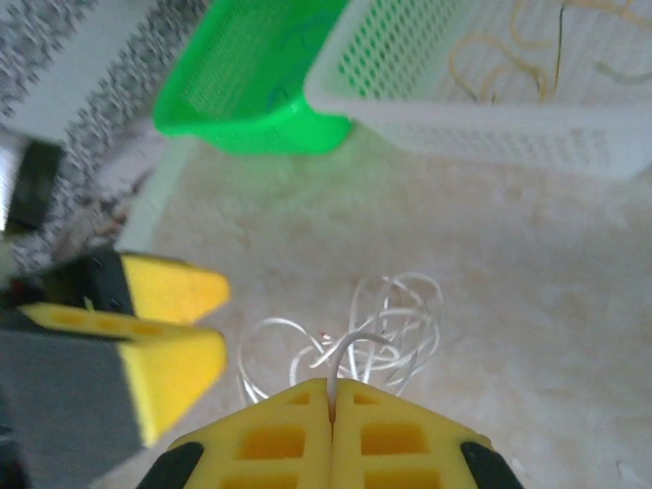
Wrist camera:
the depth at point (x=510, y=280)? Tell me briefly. That's 10.8 in.
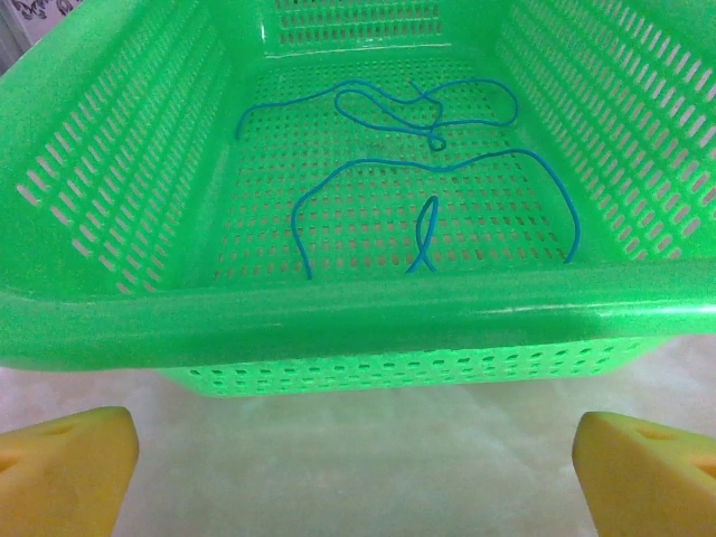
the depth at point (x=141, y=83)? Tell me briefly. That's 8.1 in.
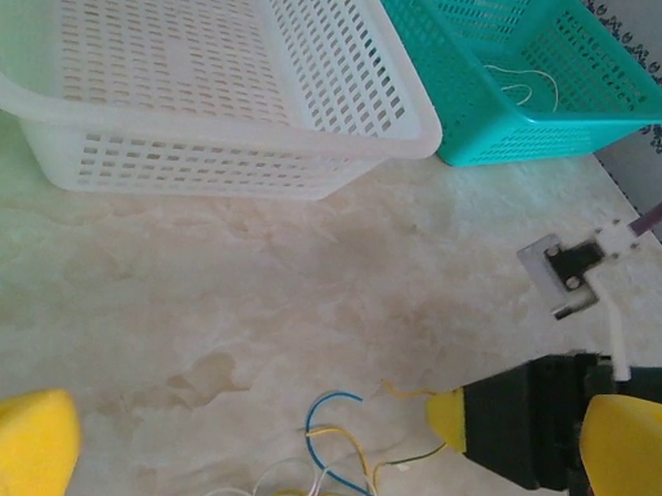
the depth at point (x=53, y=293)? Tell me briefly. That's 10.6 in.
